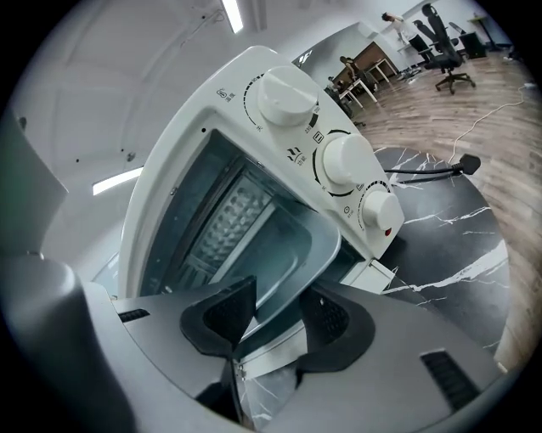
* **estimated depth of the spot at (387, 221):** 9.1 cm.
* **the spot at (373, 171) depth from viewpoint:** 9.3 cm.
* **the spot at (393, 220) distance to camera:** 9.2 cm.
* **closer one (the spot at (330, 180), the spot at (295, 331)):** The spot at (330, 180).
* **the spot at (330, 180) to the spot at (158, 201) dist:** 13.1 cm.
